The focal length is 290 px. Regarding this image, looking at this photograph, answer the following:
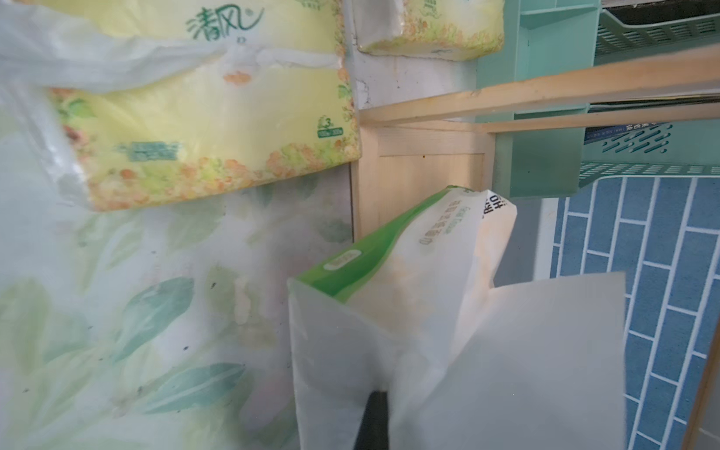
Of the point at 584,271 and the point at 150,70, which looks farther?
the point at 584,271

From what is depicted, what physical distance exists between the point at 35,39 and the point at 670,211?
2.178 ft

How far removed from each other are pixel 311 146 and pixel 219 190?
0.051m

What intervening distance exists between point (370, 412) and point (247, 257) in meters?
0.135

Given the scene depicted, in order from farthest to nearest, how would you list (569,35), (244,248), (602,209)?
(602,209), (569,35), (244,248)

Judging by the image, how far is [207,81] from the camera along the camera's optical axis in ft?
0.424

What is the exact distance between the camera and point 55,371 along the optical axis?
14.5 cm

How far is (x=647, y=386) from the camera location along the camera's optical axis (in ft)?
1.582

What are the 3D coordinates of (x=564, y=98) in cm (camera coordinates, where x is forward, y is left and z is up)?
(10.8, -7.8, 4.5)

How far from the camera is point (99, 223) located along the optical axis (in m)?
0.147

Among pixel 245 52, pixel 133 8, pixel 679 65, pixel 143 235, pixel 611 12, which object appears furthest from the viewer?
pixel 611 12

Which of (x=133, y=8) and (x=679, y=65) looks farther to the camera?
(x=133, y=8)

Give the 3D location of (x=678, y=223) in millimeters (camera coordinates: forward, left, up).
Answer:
(415, -491, 3)

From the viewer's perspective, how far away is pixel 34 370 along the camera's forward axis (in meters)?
0.141

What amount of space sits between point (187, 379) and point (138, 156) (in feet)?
0.411

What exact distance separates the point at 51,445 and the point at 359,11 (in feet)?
0.915

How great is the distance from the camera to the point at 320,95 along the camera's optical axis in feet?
0.523

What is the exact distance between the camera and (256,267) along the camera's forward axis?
0.195m

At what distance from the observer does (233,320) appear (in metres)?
0.191

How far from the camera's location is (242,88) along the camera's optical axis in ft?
0.450

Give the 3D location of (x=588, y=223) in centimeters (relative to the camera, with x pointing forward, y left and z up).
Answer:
(51.1, -42.2, 0.1)

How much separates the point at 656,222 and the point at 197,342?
631mm

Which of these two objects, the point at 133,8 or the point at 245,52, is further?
the point at 245,52
